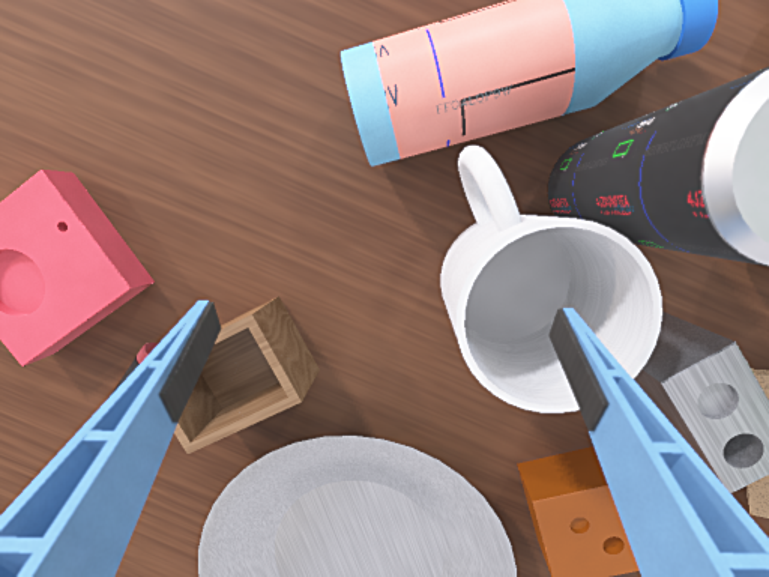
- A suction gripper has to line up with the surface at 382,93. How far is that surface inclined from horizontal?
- 4°
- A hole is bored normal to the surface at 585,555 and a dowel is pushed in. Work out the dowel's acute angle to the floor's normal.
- 0°
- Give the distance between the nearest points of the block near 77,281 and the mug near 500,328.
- 17.4 cm
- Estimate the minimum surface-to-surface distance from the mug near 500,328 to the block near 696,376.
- 2.0 cm
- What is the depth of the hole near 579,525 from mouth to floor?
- 0.3 cm
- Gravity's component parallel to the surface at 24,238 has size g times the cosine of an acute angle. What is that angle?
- 90°
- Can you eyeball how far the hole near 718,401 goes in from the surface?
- 0.4 cm
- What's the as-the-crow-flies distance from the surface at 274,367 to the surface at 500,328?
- 12.9 cm
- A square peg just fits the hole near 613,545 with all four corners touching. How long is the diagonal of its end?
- 1.2 cm
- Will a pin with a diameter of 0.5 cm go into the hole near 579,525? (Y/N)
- Y
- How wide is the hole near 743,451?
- 1.6 cm
